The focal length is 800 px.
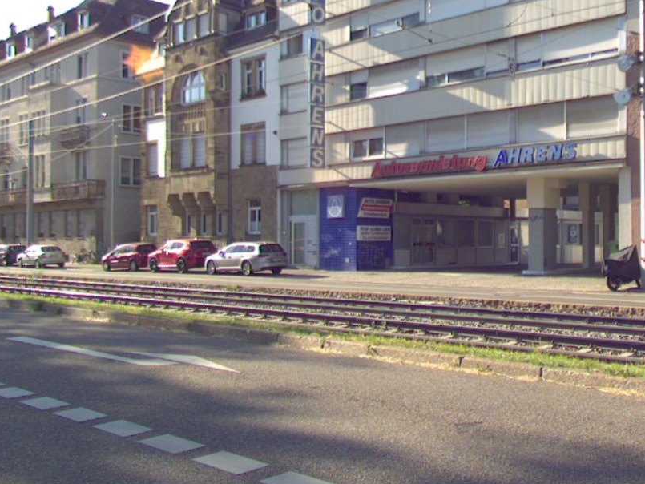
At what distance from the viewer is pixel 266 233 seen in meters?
42.7

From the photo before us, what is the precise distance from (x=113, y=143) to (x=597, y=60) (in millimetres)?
38764

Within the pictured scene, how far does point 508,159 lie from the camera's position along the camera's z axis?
30475 mm

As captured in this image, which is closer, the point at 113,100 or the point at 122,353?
the point at 122,353

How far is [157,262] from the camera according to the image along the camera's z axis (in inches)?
1655

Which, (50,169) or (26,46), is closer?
(50,169)

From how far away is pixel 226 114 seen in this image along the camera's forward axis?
148 feet

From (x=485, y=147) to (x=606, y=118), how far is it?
5493 millimetres

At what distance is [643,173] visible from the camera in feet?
87.0

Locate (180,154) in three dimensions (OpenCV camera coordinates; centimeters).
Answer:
(-807, -496, 4764)

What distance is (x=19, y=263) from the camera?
181 ft

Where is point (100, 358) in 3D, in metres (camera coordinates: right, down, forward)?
(-2.59, 1.33, 9.90)

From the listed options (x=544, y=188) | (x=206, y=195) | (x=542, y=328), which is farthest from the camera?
(x=206, y=195)

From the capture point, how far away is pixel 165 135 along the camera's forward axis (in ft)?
158

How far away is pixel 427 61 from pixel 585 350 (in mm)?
24924

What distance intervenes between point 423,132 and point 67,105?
34906 mm

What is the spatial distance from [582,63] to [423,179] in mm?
8516

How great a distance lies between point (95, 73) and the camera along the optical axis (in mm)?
57371

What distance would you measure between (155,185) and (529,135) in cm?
2767

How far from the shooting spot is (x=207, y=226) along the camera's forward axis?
152ft

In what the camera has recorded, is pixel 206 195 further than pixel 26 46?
No

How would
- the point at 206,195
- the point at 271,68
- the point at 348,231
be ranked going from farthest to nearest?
the point at 206,195 → the point at 271,68 → the point at 348,231

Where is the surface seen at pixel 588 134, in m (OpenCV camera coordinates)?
(9.74, -3.85, 28.30)
